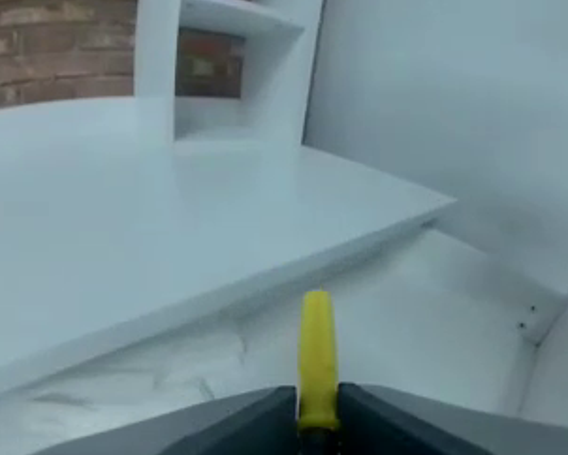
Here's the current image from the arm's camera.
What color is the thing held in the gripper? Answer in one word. Yellow
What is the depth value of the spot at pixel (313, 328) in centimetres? 12.0
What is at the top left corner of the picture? A brick wall
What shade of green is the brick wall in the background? It's brown, not green.
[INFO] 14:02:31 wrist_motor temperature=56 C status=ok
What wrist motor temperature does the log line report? 56 C
